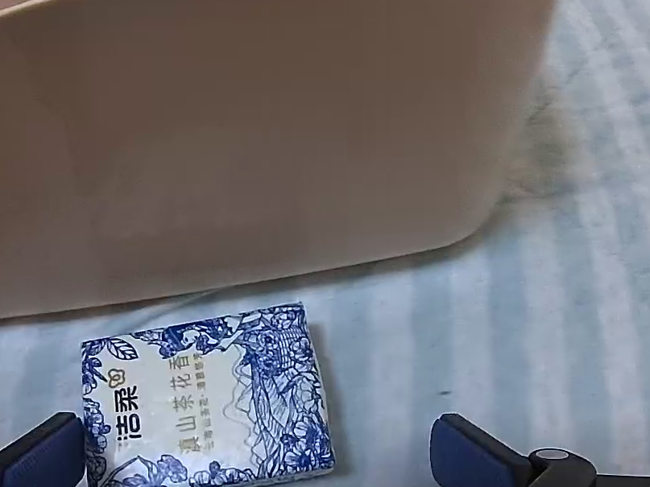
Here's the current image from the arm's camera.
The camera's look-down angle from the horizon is 57 deg.
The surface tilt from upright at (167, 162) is 2 deg.
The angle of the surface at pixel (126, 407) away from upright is 83 deg.
